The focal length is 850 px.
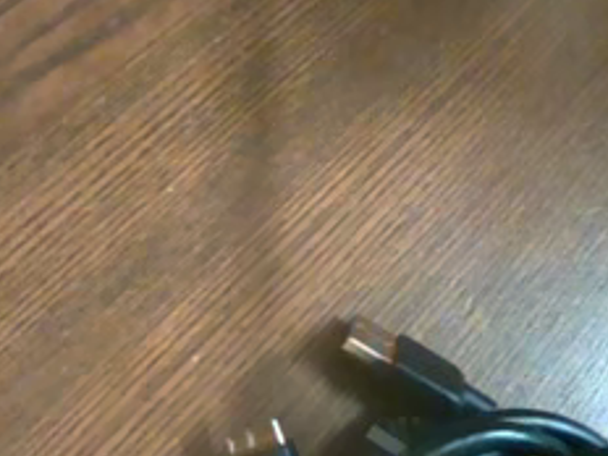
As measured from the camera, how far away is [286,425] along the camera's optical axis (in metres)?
0.21

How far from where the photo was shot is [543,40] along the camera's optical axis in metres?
0.25

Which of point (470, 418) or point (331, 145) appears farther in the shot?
point (331, 145)

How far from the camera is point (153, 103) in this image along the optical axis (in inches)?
8.65

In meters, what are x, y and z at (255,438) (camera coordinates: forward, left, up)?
(0.193, 0.010, -0.046)

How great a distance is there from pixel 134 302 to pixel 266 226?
1.43 inches

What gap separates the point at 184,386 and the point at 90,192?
5.2 cm

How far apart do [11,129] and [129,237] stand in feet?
0.13

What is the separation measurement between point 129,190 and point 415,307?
0.253ft

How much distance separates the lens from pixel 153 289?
0.21 meters

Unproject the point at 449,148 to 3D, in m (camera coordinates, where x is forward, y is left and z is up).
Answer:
(0.232, -0.040, 0.022)

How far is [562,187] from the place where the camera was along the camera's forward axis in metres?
0.24

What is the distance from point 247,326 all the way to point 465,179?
0.07 metres

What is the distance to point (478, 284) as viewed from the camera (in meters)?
0.22

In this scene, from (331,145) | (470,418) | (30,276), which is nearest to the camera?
(470,418)

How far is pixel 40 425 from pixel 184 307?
0.04 m

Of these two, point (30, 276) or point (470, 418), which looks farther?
point (30, 276)

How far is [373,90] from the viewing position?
23.2 centimetres

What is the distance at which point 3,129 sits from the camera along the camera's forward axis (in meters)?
0.21

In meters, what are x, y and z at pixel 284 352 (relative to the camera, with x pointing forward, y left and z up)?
(0.210, 0.004, -0.030)

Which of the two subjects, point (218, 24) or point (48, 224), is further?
point (218, 24)

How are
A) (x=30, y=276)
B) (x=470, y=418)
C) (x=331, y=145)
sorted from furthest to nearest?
1. (x=331, y=145)
2. (x=30, y=276)
3. (x=470, y=418)

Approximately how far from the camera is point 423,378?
7.91 inches
